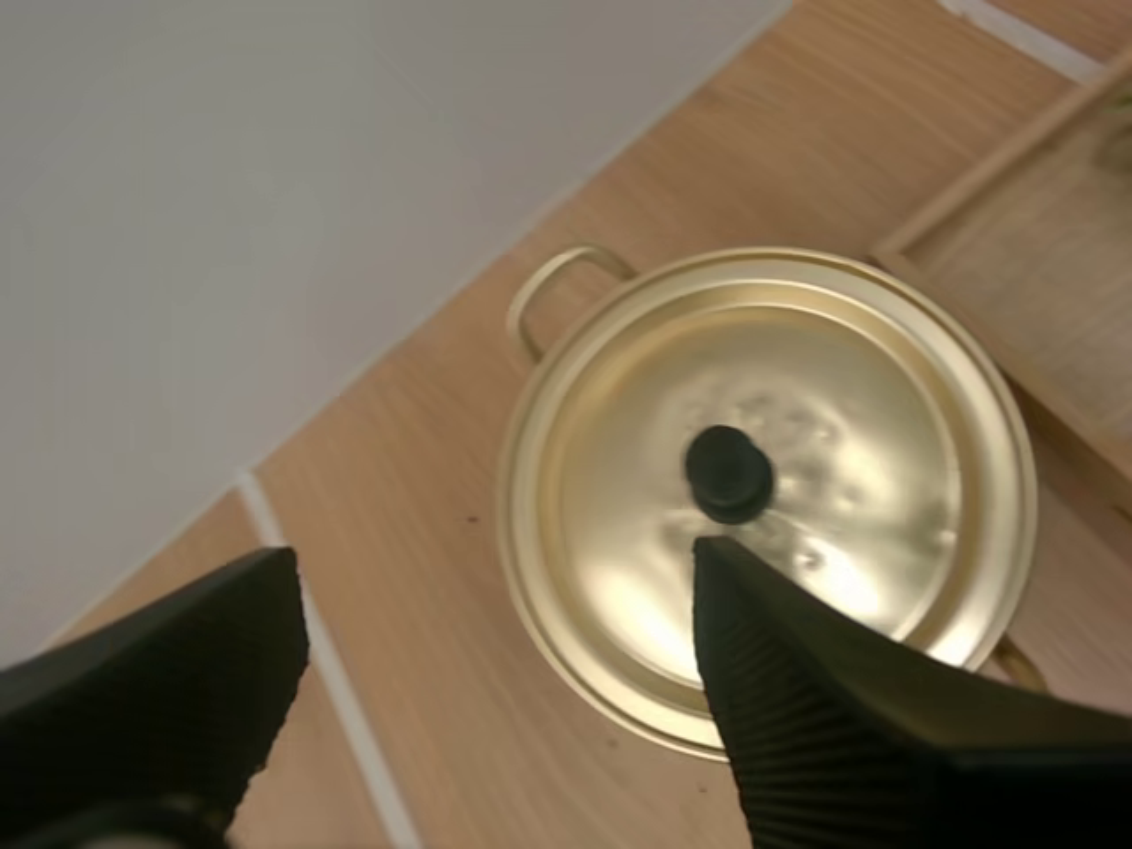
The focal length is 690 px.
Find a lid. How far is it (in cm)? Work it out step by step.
Pixel: (887, 490)
Opposite edges: (510, 576), (1010, 399)
Size in pixels = √((1010 - 510)² + (576 - 399)²) = 530 px
Physical size ≈ 17.3 cm
Depth = focal length · physical size / size in pixels = 690 · 17.3 / 530 = 22.5 cm
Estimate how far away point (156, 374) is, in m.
0.320
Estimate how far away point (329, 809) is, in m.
0.324
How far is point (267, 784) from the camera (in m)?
0.339
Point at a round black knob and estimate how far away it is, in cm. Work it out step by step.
Pixel: (729, 473)
Opposite edges: (696, 504), (757, 447)
Size in pixels = √((757 - 696)² + (504 - 447)²) = 83 px
Physical size ≈ 2.6 cm
Depth = focal length · physical size / size in pixels = 690 · 2.6 / 83 = 21.6 cm
